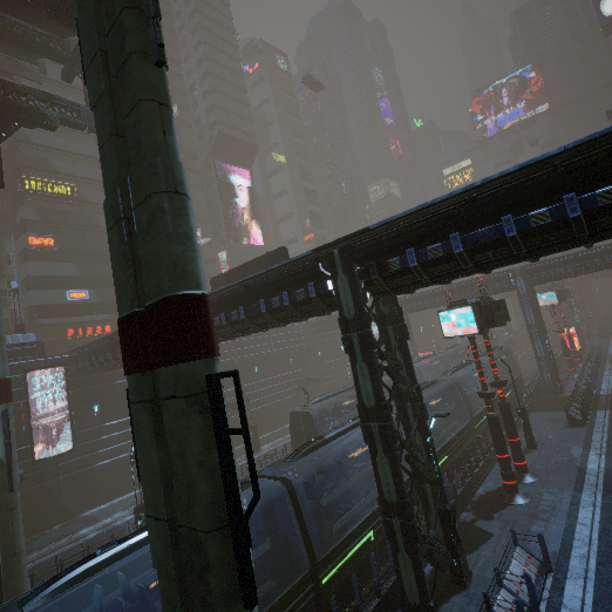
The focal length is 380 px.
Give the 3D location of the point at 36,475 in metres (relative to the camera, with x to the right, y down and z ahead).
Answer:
(-19.10, 11.96, 26.56)

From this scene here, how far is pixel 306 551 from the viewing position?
12.2 m

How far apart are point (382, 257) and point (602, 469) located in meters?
17.3

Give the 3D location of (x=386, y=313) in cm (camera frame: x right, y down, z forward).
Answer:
(316, 27, 1494)

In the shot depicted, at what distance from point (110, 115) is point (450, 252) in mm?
9008

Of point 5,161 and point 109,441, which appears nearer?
point 109,441

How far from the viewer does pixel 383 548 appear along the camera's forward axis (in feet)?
50.7

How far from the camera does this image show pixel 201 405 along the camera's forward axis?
5.90m

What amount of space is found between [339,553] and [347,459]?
3.13 meters

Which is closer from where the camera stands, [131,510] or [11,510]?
[11,510]

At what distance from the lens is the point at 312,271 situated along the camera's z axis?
1354 centimetres

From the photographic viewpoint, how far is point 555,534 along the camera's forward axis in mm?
15077

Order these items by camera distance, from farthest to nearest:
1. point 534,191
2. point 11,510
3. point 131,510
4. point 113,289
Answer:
1. point 113,289
2. point 131,510
3. point 11,510
4. point 534,191

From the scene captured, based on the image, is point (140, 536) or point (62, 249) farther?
point (62, 249)

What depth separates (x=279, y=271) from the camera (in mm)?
14601

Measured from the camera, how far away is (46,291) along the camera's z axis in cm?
3763

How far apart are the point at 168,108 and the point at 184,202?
187 centimetres

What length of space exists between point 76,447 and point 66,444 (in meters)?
0.79

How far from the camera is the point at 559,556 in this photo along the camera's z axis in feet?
45.2

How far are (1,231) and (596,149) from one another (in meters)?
48.8

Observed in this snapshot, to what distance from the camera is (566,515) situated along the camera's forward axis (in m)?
16.2

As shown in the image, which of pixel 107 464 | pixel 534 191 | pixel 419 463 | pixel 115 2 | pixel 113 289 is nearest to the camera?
pixel 115 2

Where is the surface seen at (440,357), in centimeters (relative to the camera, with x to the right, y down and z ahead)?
(1527, 573, 4349)
